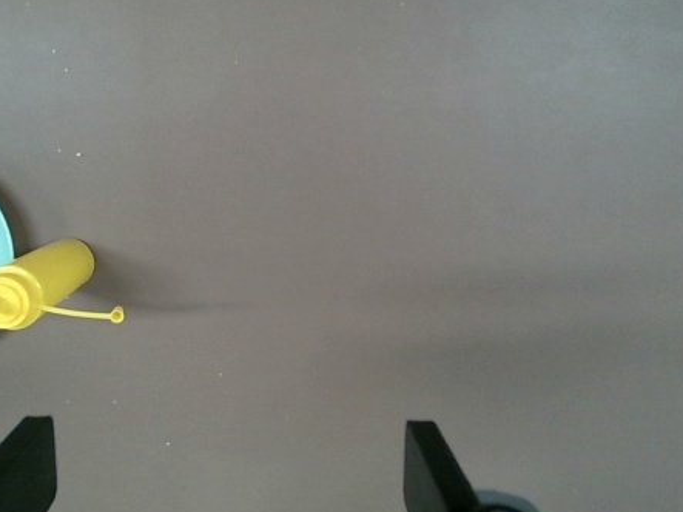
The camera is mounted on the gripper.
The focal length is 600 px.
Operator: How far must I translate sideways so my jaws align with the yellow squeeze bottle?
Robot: That's 162 millimetres left.
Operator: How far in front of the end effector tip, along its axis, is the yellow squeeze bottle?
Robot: Close to 250 millimetres.
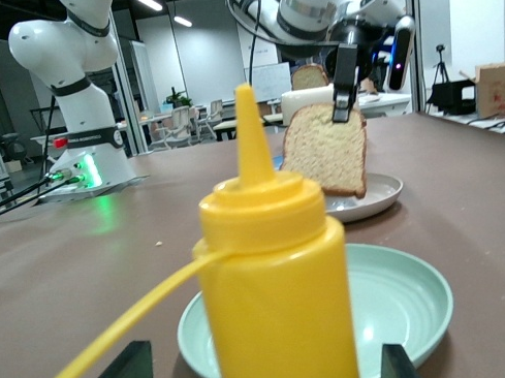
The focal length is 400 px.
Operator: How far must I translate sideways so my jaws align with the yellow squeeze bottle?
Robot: That's 5 millimetres right.
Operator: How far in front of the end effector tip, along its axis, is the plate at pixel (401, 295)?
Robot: Close to 148 millimetres.
